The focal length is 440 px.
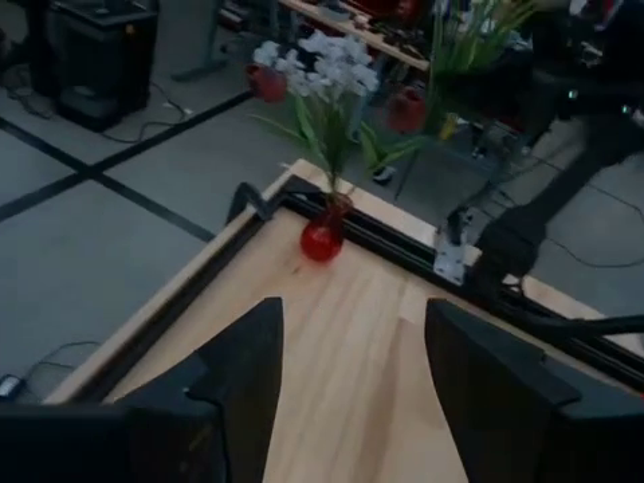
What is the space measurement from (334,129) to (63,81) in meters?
2.245

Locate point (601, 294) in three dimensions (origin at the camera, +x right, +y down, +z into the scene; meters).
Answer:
(1.693, 0.321, 2.612)

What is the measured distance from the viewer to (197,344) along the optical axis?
493mm

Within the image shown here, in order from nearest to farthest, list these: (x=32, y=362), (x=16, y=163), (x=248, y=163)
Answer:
1. (x=32, y=362)
2. (x=16, y=163)
3. (x=248, y=163)

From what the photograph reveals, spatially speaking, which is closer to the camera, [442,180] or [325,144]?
[325,144]

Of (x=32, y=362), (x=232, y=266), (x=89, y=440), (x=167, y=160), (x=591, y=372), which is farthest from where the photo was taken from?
(x=167, y=160)

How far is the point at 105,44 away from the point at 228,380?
2438 mm

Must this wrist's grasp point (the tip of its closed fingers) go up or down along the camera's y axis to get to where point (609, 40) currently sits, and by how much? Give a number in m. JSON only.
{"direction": "up", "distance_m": 0.214}

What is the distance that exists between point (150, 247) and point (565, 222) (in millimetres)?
2942

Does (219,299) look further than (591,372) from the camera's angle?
No

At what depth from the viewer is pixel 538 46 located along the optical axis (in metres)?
0.442

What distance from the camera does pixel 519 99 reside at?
44.7 cm

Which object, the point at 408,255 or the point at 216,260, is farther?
the point at 408,255

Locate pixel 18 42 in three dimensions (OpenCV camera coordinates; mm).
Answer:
(-1730, -1134, 2451)

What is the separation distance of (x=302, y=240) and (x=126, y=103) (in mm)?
2214

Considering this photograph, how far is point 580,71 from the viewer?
1.454ft

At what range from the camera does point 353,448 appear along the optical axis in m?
0.460

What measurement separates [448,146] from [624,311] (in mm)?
1598

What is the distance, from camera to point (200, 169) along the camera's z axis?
2.363m

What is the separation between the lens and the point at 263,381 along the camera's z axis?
0.267 feet

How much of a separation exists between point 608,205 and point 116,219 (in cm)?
405.2

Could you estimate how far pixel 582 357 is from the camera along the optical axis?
72.2cm

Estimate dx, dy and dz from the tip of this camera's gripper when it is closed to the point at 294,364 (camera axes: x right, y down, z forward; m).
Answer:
(-0.043, 0.127, 0.409)

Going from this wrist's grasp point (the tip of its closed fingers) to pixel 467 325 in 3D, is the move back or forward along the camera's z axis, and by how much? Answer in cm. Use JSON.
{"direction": "back", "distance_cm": 2.1}

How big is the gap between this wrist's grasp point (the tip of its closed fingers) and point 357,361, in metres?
0.466

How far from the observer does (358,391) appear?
1.705 feet

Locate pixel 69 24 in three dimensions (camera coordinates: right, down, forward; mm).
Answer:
(-1184, -1013, 2017)
